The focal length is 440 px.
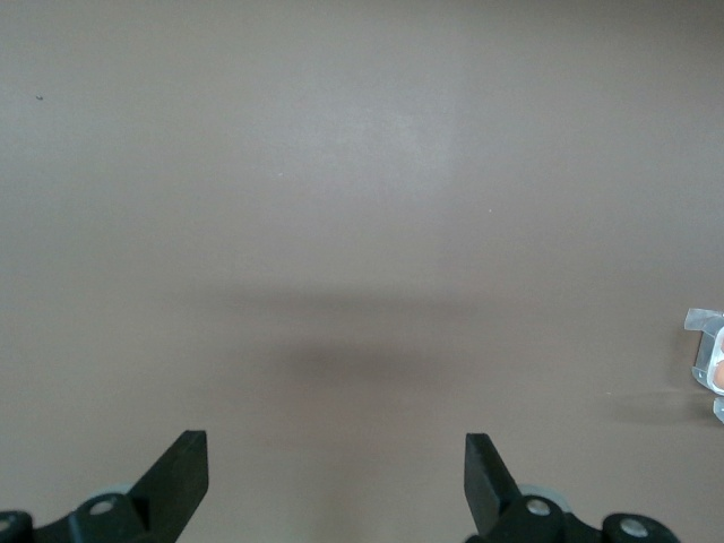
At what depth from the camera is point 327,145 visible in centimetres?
55.2

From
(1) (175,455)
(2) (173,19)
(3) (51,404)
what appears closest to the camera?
(1) (175,455)

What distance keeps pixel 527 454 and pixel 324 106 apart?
0.549 m

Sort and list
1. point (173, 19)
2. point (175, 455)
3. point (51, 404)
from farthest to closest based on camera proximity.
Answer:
point (51, 404) > point (173, 19) > point (175, 455)

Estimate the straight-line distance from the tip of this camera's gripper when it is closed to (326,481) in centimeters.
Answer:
52.1

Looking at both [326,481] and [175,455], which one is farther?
[326,481]

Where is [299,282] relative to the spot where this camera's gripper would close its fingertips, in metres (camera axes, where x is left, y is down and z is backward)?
(0.077, -0.055, -0.416)

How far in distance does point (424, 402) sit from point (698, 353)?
0.381 m

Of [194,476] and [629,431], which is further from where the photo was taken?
[629,431]

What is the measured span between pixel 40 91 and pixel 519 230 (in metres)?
0.628

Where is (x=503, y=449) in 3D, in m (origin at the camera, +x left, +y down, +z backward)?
(-0.196, 0.246, -0.619)

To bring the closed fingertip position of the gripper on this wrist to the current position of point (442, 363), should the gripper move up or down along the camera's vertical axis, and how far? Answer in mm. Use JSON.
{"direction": "down", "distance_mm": 57}

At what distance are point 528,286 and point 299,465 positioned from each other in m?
0.406

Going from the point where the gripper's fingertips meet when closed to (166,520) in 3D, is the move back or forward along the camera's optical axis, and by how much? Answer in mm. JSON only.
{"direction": "back", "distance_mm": 44}

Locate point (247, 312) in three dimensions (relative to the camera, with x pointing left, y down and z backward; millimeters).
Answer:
(159, 49, -588)

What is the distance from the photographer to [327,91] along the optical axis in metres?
0.541

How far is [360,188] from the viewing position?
56.1 cm

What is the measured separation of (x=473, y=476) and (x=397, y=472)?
523 millimetres

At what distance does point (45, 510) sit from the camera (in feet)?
2.072

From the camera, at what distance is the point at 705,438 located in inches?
24.28

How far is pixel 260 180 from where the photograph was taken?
1.834 ft

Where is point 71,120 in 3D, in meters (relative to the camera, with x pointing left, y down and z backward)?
(0.369, -0.196, -0.546)

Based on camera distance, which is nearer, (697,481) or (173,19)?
(173,19)

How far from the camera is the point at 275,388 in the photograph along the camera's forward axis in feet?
1.985

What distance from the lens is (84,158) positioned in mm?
553

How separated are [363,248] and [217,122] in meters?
0.242

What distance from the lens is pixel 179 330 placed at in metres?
0.592
